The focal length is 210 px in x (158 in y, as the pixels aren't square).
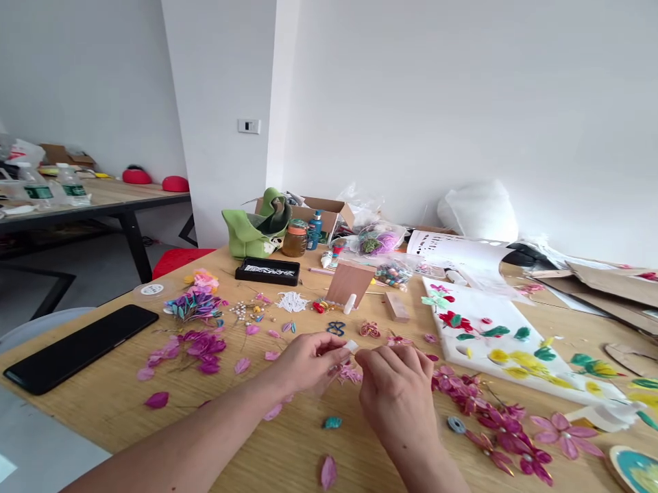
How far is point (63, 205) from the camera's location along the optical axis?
76.3cm

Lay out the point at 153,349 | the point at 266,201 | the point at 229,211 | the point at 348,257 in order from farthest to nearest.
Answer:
the point at 348,257 > the point at 266,201 > the point at 229,211 > the point at 153,349

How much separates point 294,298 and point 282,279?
0.309 ft

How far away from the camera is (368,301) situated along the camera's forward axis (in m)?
0.545

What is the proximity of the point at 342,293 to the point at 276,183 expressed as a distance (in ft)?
3.344

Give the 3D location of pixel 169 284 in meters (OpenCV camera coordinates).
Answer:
(-0.371, 0.117, 0.454)

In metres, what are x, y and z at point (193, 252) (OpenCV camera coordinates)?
(-0.768, 0.046, 1.124)

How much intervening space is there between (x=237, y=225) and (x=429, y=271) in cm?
63.0

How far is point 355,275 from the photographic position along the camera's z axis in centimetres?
44.3

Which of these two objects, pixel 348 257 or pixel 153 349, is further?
pixel 348 257

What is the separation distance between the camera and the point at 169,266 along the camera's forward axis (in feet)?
3.038

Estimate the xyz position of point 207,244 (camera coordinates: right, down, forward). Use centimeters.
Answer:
(-93.6, -2.5, 154.0)

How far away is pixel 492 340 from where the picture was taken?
0.477 meters

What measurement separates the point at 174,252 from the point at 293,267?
86.1cm

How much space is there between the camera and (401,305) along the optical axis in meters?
0.528

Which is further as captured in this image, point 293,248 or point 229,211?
point 293,248

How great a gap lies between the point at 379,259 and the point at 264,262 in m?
0.394

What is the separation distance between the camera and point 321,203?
2.923 feet

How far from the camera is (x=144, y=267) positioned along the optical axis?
1.177m

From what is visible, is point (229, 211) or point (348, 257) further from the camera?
point (348, 257)

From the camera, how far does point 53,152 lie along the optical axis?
4.036 ft

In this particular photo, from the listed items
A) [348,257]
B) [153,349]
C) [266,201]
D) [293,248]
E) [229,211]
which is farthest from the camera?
[348,257]

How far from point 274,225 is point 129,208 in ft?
2.810
